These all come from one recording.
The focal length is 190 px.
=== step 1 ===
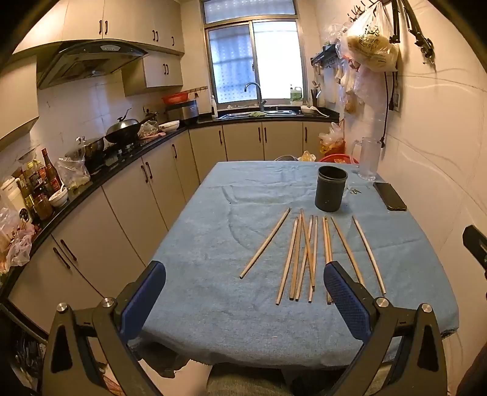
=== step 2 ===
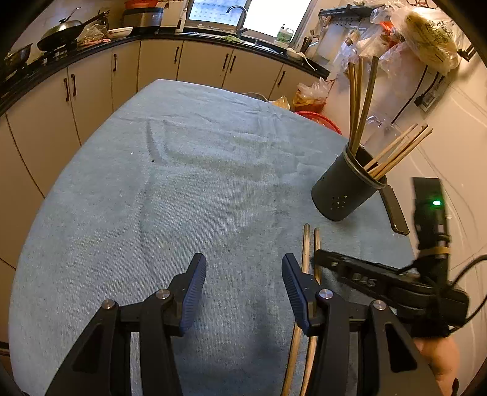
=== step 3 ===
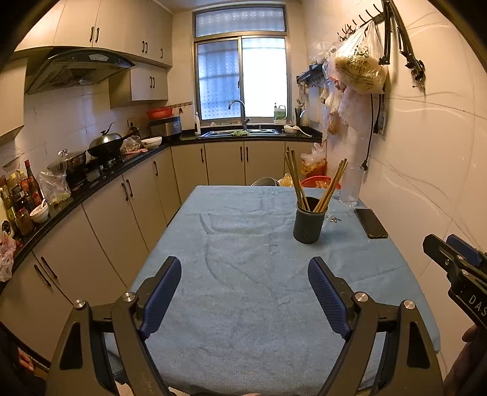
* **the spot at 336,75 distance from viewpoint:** 583 mm
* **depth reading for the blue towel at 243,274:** 391 mm
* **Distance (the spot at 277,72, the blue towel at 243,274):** 2252 mm
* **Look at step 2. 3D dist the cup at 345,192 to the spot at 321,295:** 196 mm
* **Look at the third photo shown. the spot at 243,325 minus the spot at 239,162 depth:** -1415 mm
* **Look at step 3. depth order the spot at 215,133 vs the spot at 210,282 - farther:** the spot at 215,133
